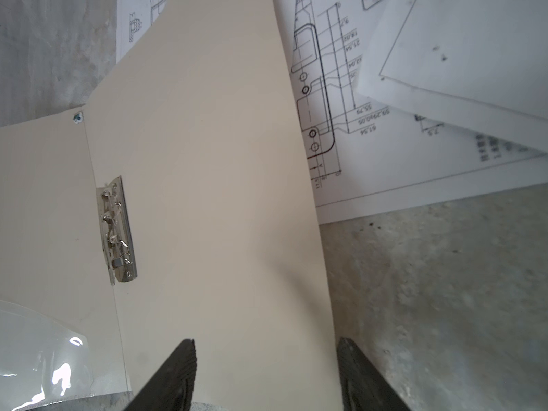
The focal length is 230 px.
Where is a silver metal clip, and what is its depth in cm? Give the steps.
Position in the image: (113, 217)
Edge pixels: (107, 186), (123, 282)
Size in the image = √((123 − 107)² + (282 − 186)²) = 97 px
True size ≈ 9.3 cm
Distance = focal length × true size ÷ size in the image = 230 × 9.3 ÷ 97 = 22.1 cm
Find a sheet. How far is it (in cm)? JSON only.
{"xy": [478, 64], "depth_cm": 9.3}
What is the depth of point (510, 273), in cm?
9.1
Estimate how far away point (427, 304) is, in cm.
10.5
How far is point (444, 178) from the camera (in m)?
0.101
